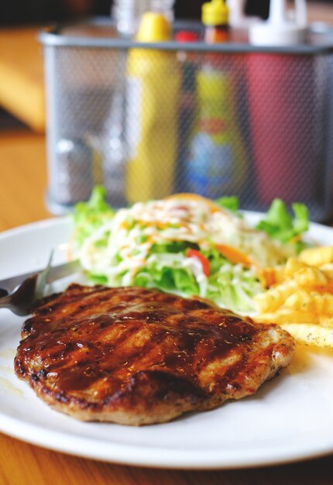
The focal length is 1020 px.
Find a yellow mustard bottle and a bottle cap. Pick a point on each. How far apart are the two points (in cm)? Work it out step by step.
Yellow mustard bottle: pixel (152, 112), depth ~ 91.2 cm
Bottle cap: pixel (153, 28), depth ~ 91.0 cm
Offset across the image ~ 7.5 cm
Depth offset = 91.2 - 91.0 = 0.2 cm
Straight-line distance = sqrt(offset across the image**2 + depth offset**2) = sqrt(7.5**2 + 0.2**2) = 7.5 cm
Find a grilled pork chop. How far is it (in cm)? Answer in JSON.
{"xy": [142, 354], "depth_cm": 58.8}
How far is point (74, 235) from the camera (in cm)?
81.9
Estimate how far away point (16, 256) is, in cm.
78.4
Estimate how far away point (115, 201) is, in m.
0.946
